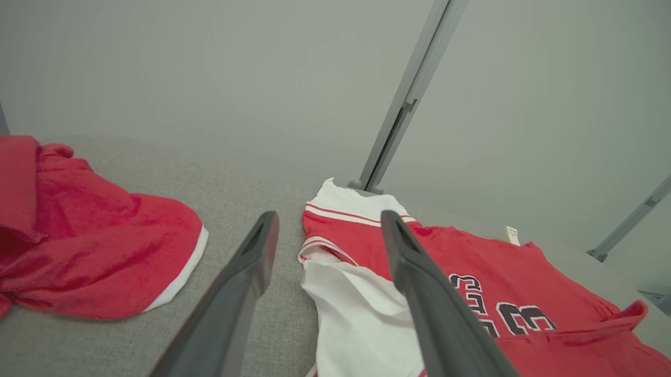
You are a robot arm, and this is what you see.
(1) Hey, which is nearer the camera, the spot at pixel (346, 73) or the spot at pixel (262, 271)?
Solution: spot at pixel (262, 271)
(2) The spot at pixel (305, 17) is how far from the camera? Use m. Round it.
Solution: 0.54
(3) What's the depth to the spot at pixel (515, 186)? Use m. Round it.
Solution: 0.80
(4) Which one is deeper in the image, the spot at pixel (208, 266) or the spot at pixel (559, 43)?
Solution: spot at pixel (559, 43)
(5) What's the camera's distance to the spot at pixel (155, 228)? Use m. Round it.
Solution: 0.19
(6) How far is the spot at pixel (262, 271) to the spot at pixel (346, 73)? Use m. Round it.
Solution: 0.62
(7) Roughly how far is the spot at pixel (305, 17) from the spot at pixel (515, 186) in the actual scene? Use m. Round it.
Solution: 0.77
